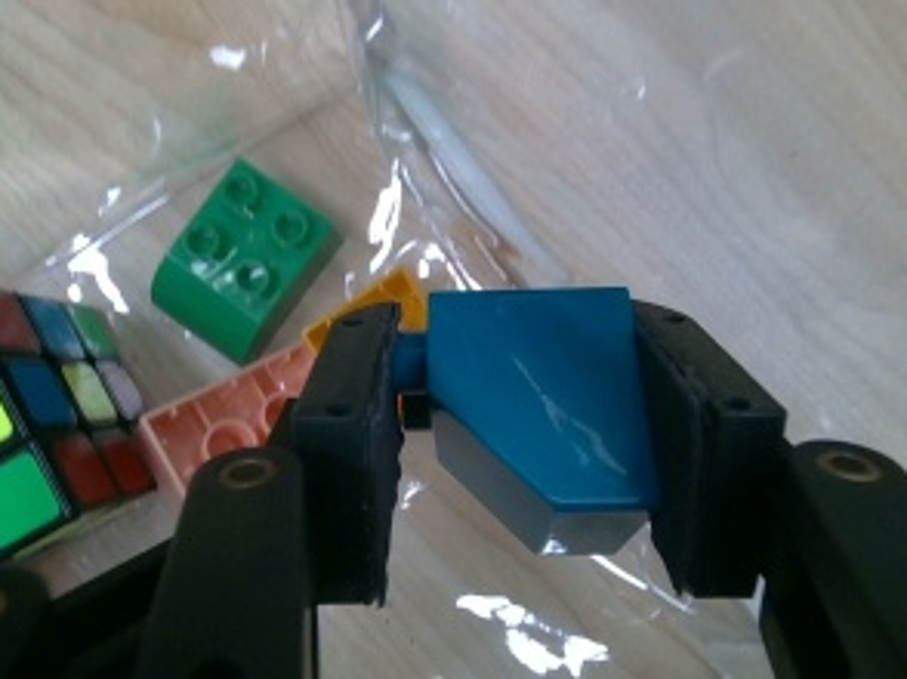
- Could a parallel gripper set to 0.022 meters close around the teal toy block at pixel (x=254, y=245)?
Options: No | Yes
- No
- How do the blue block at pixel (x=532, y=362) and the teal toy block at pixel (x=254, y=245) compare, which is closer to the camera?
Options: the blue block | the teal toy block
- the blue block
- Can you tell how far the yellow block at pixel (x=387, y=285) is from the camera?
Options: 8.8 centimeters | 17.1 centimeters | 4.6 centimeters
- 17.1 centimeters
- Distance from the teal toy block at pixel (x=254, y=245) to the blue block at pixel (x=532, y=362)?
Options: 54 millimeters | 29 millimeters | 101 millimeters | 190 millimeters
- 101 millimeters
